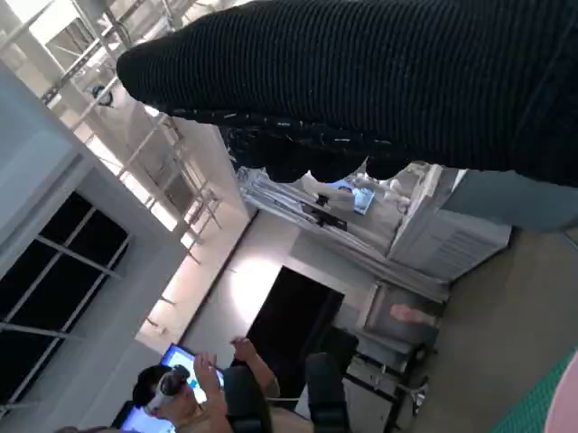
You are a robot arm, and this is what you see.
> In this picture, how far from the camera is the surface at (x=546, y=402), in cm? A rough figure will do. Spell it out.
forty-one centimetres
